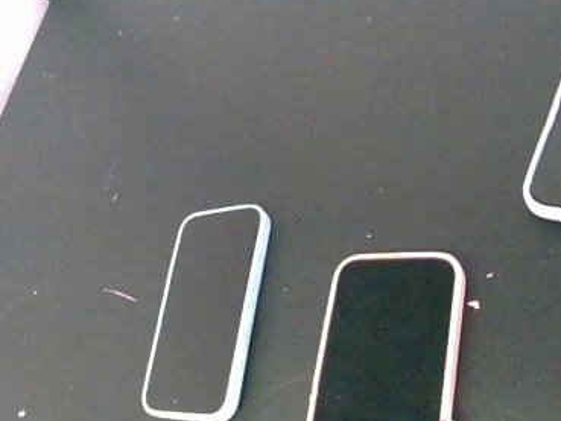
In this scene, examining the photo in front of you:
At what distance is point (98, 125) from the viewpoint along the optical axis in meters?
0.604

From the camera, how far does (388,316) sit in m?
0.333

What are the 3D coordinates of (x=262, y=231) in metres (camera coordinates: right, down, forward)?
(-0.013, 0.015, 0.410)

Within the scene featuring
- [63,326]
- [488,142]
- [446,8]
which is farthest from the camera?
[63,326]

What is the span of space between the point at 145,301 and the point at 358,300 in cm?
18.3

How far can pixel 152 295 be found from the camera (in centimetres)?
45.1

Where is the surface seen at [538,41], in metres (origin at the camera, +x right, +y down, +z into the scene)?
(0.156, -0.102, 0.381)

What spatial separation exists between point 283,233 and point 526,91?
0.173 m

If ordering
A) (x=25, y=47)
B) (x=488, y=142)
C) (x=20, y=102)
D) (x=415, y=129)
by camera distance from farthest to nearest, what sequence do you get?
(x=25, y=47) → (x=20, y=102) → (x=415, y=129) → (x=488, y=142)

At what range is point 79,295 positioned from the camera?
1.628 ft

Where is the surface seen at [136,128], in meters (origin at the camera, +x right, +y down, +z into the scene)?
(-0.138, -0.077, 0.565)

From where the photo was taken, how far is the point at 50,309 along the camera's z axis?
1.665ft

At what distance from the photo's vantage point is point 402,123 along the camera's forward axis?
15.97 inches

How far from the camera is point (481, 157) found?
36.4 cm

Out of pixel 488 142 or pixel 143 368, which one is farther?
pixel 143 368

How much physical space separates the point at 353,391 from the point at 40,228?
38.3 cm

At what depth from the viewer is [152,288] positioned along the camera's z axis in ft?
1.491

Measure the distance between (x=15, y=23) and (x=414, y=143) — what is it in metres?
0.672

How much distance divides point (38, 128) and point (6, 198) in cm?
9.0

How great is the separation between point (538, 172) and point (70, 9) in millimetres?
644

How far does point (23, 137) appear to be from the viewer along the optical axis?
26.78 inches

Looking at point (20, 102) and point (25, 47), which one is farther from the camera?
point (25, 47)

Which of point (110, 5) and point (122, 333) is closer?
point (122, 333)
